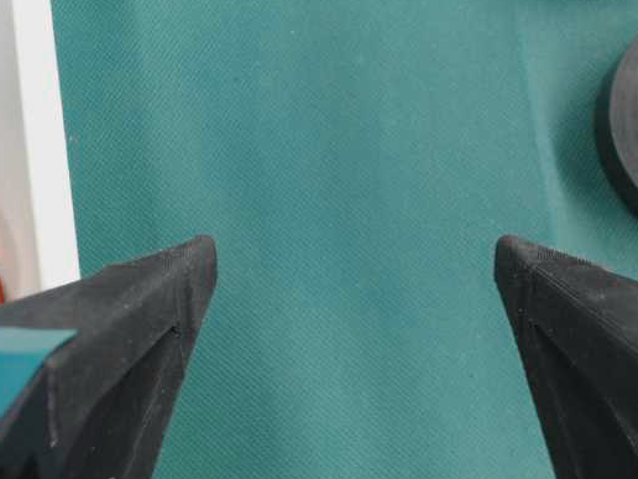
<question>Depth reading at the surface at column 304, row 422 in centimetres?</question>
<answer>about 23.4 cm</answer>
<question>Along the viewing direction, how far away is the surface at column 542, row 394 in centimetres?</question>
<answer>about 13.4 cm</answer>
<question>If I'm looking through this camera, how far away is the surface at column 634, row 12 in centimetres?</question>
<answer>about 24.3 cm</answer>
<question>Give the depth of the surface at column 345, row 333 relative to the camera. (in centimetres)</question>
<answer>about 23.7 cm</answer>
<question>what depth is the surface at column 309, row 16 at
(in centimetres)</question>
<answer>about 24.8 cm</answer>
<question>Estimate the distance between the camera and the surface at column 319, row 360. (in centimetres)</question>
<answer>about 23.6 cm</answer>
